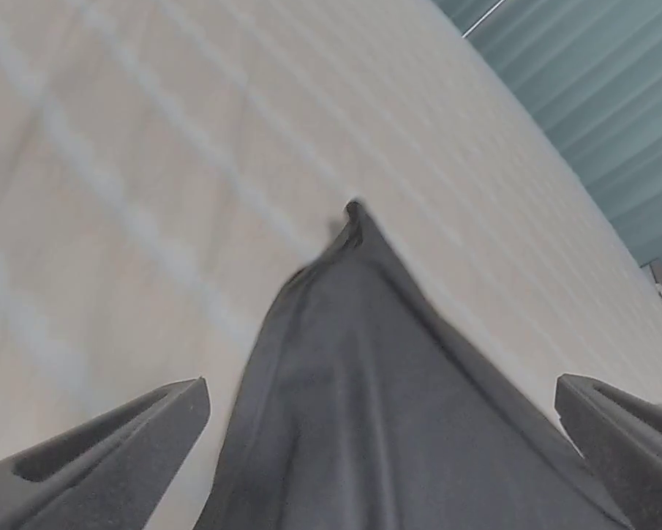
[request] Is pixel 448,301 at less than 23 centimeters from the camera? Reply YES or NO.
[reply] NO.
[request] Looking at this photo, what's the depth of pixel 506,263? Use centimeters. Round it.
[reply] 43 centimeters.
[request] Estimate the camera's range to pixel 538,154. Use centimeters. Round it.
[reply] 80 centimeters.
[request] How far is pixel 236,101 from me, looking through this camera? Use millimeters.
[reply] 278 millimeters.
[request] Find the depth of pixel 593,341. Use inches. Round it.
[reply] 20 inches.
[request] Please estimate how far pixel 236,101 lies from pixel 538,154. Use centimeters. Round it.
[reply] 79 centimeters.
